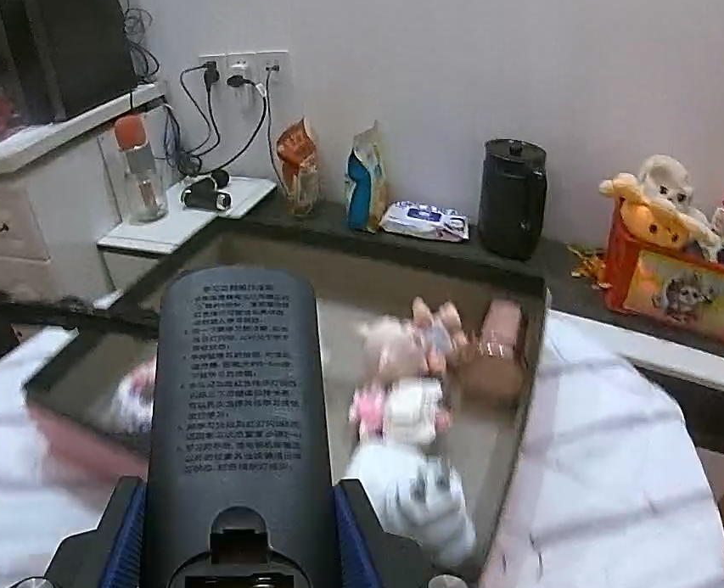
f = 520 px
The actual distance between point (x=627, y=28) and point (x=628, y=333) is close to sixty-one centimetres.
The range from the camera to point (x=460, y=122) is one hundred thirteen centimetres.
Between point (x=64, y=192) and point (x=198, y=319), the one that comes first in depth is point (x=198, y=319).
